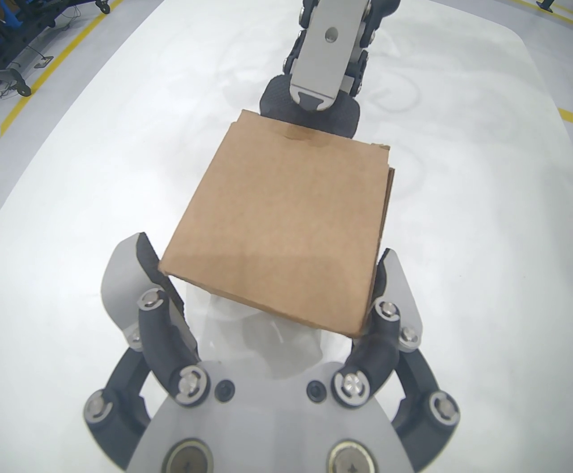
### Give the pixel coordinates of the carton.
(287, 216)

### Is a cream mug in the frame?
nope

### More than 20 cm between the camera and pixel (289, 314)?
nope

